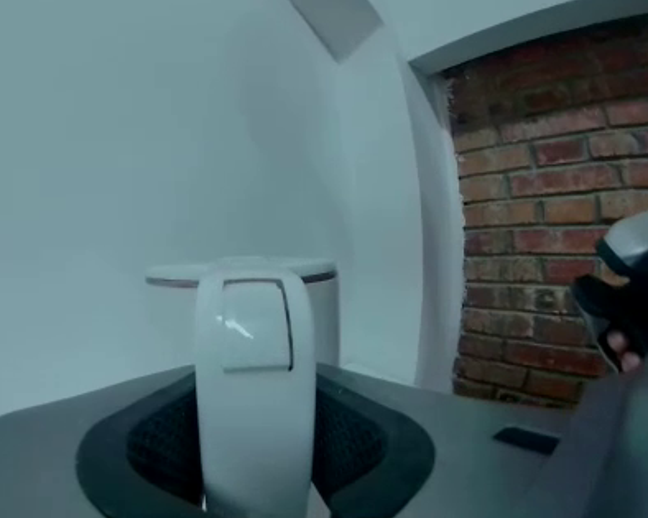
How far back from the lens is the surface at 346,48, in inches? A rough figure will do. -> 18 inches.
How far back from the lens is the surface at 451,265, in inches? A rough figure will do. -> 20 inches.
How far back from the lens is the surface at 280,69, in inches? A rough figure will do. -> 14 inches.
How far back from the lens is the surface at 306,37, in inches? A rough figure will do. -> 16 inches.
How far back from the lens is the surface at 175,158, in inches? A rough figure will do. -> 9 inches.
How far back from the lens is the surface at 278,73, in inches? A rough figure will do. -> 14 inches.
